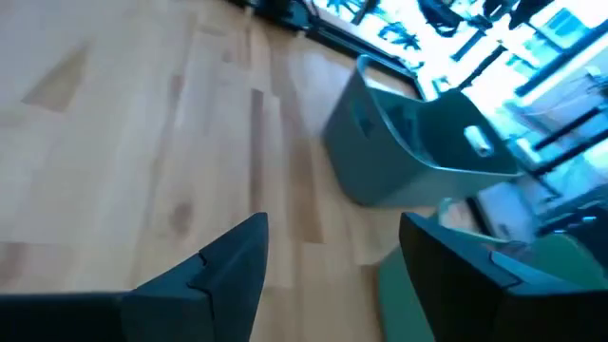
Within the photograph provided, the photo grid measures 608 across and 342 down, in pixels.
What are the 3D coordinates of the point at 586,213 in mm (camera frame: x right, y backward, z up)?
(2094, -2306, -319)

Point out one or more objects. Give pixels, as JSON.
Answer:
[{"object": "bins", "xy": [418, 142]}]

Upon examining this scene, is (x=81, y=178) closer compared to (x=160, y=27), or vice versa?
(x=81, y=178)

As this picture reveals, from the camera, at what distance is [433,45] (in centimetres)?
339.1

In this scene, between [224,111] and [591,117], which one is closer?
[224,111]

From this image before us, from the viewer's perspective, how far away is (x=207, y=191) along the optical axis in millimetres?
312

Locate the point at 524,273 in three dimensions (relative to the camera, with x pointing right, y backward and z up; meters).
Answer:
(0.044, -0.063, -0.021)

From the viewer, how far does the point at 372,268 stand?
36.2cm

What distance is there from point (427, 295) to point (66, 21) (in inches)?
18.00

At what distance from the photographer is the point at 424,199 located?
43.5 cm

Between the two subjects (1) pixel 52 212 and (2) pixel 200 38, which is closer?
(1) pixel 52 212

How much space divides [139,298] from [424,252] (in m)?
0.073

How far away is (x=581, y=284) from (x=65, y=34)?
0.678 metres

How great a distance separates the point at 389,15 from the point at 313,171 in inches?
130.00

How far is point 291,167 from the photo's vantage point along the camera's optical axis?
391 millimetres

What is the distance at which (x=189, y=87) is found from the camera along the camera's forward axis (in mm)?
384

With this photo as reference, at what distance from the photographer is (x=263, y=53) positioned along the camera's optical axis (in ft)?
1.681

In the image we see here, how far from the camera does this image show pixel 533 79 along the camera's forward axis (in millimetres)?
3513
